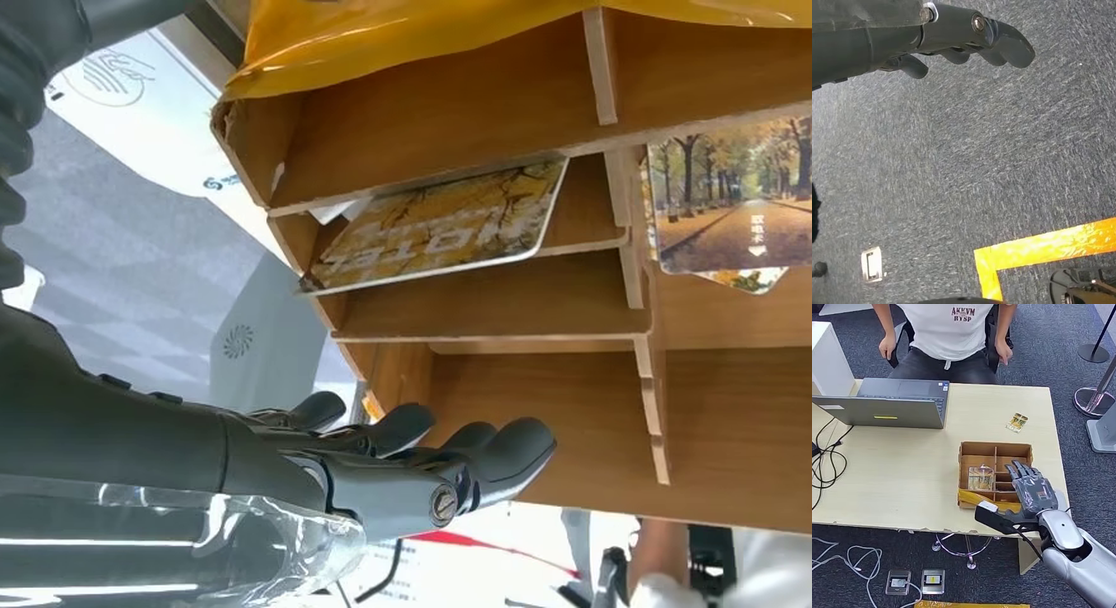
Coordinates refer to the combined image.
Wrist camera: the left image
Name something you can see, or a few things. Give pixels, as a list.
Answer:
- white card reader [123,84]

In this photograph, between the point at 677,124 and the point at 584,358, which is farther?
the point at 584,358

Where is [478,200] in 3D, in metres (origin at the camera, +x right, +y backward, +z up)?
(0.015, -0.111, 0.021)

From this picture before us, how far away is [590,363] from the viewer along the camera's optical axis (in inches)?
8.01

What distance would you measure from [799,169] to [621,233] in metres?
0.055

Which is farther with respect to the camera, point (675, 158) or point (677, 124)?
point (675, 158)

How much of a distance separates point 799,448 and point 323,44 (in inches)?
6.89

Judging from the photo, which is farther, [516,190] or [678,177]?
[678,177]

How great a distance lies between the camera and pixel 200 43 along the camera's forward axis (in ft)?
0.565

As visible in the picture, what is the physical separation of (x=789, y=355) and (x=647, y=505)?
6.6 centimetres

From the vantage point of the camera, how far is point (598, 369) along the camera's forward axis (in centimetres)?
20.2

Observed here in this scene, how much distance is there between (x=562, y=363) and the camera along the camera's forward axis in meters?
0.209

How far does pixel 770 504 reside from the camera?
16.0cm

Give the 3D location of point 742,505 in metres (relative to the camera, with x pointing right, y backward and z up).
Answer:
(0.099, -0.163, -0.060)

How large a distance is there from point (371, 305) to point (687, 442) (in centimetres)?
11.1

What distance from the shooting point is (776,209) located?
0.145 metres

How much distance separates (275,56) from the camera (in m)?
0.136

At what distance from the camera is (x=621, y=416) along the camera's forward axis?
190 mm
